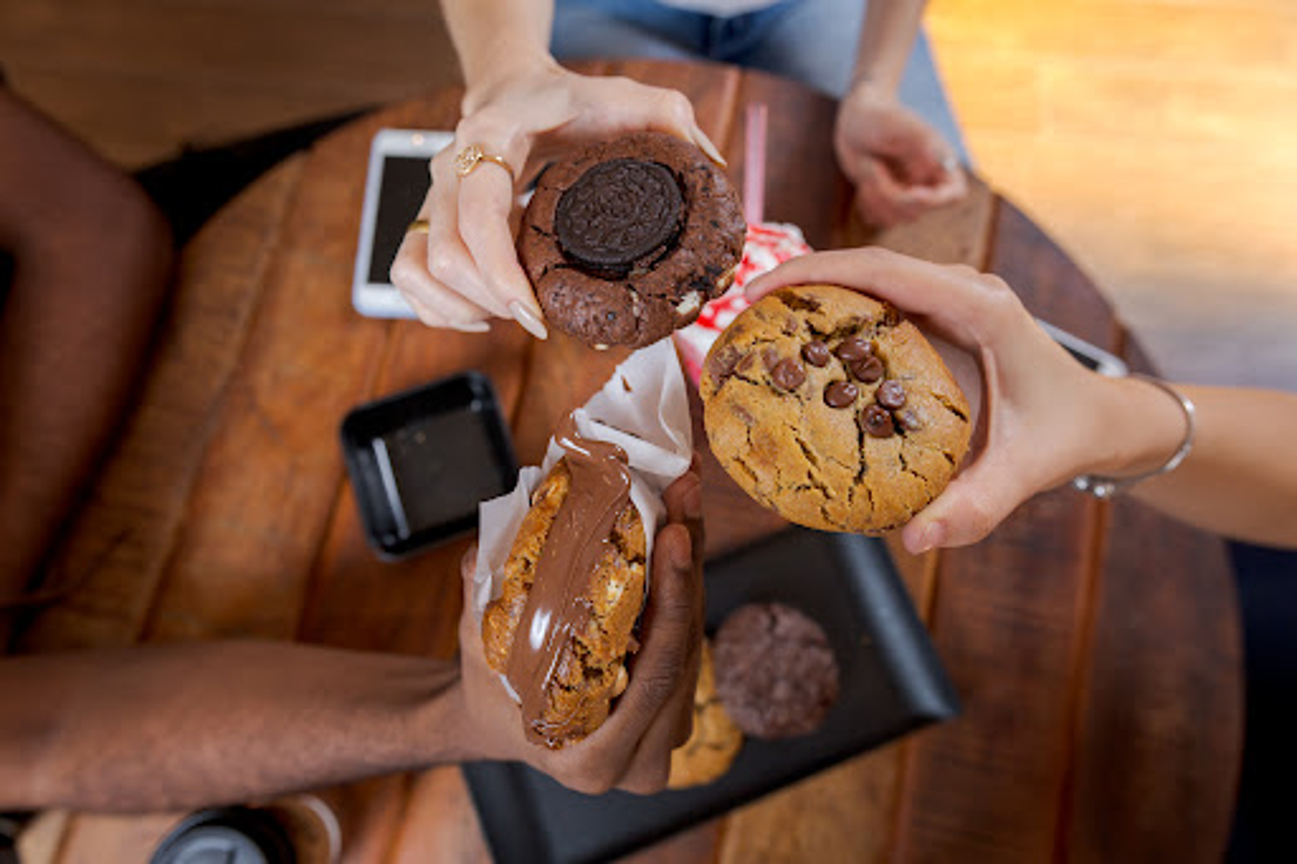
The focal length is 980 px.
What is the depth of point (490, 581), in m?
0.33
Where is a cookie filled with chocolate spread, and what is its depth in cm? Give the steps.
Position in the image: (571, 594)
Edge pixels: (548, 746), (594, 442)
Apparent size = √((594 − 548)² + (746 − 442)²) = 307 px
Real size ≈ 9.6 cm
Depth = focal length × real size ÷ apparent size = 980 × 9.6 ÷ 307 = 30.6 cm
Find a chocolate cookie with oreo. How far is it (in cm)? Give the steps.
Position in the image: (632, 239)
Edge pixels: (538, 295), (728, 181)
Apparent size = √((728 − 538)² + (295 − 181)²) = 222 px
Real size ≈ 7.3 cm
Depth = focal length × real size ÷ apparent size = 980 × 7.3 ÷ 222 = 32.2 cm
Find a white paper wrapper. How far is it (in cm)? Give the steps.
Position in the image: (621, 424)
Edge pixels: (474, 576), (682, 383)
Apparent size = √((682 − 474)² + (576 − 383)²) = 284 px
Real size ≈ 9.7 cm
Depth = focal length × real size ÷ apparent size = 980 × 9.7 ÷ 284 = 33.5 cm
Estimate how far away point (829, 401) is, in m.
0.31
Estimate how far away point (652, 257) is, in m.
0.31
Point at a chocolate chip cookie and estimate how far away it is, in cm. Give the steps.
Position in the image: (834, 411)
Edge pixels: (718, 340), (951, 477)
Apparent size = √((951 − 718)² + (477 − 340)²) = 270 px
Real size ≈ 8.7 cm
Depth = focal length × real size ÷ apparent size = 980 × 8.7 ÷ 270 = 31.6 cm
